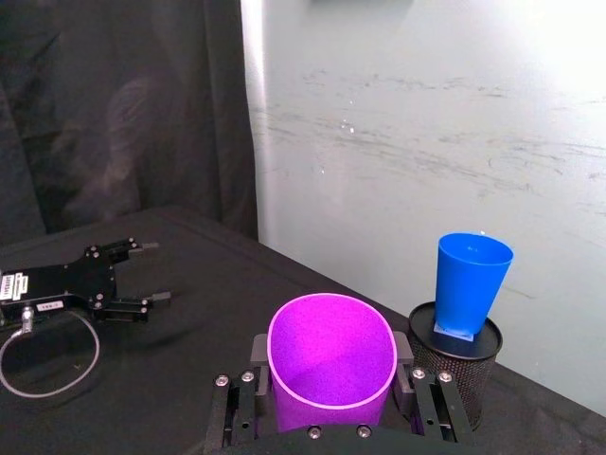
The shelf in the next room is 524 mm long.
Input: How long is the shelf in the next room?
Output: 524 mm
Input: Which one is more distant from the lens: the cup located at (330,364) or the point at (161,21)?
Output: point at (161,21)
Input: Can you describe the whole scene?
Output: A gripper holds a purple cup over a surface covered in black cloth, and a blue cup stands on a black mesh holder to the right. Another black robot gripper with a pale cable loop is at the left. Behind them are a dark curtain and a scuffed, light grey wall.
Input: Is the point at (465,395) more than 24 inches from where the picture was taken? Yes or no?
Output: no
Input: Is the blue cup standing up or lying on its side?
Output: The blue cup is standing upright.
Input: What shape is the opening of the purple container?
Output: The opening of the purple container is round.
